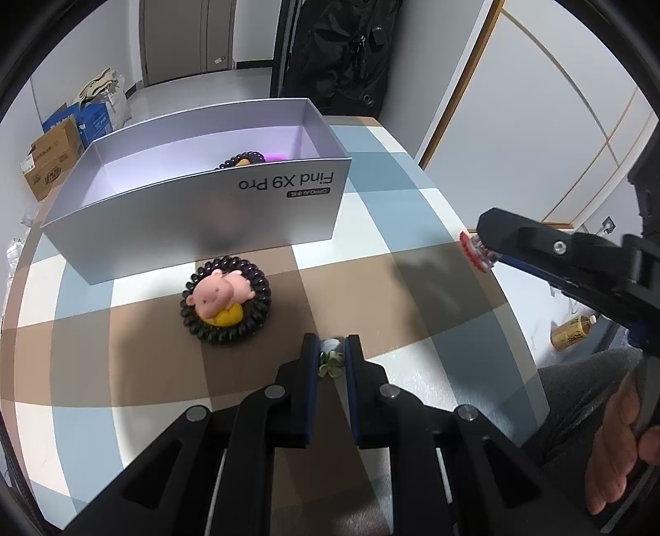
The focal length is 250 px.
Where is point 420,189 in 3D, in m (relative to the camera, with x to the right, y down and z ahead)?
(0.083, -0.084, 0.214)

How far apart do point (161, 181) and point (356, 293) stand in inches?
4.73

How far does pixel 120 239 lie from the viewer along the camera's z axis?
10.2 centimetres

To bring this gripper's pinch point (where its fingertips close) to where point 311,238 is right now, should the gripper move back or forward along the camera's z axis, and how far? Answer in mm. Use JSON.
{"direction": "forward", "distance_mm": 28}

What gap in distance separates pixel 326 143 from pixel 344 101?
33.0 centimetres

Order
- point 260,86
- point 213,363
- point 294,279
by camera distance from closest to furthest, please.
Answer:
point 213,363
point 294,279
point 260,86

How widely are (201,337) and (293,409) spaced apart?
6.7 cm

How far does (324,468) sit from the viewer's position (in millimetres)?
96

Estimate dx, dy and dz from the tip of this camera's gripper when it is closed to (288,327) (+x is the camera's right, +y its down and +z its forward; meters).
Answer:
(-0.022, -0.010, 0.001)

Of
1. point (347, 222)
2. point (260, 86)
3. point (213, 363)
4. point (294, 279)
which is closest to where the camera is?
point (213, 363)

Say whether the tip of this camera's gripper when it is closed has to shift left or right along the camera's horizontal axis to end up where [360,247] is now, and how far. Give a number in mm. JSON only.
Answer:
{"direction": "right", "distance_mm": 20}

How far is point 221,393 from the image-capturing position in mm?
108

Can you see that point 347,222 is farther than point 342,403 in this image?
Yes

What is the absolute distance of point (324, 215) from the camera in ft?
0.475

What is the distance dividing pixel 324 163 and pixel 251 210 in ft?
0.146

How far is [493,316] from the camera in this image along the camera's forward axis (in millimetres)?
156

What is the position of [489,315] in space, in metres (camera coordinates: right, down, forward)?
(0.115, 0.025, 0.155)

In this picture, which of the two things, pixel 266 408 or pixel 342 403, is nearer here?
pixel 266 408

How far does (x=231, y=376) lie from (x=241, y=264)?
61 mm

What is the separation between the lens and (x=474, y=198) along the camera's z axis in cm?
52.4

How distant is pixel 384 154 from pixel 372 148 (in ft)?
0.049

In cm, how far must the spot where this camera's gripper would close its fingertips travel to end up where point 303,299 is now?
3.0

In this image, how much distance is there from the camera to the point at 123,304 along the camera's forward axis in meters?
0.118

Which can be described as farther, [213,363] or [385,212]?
[385,212]

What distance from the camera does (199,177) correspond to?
0.095 meters

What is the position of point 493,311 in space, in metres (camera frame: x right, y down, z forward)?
(0.121, 0.023, 0.158)

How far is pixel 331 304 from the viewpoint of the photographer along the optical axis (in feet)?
0.467
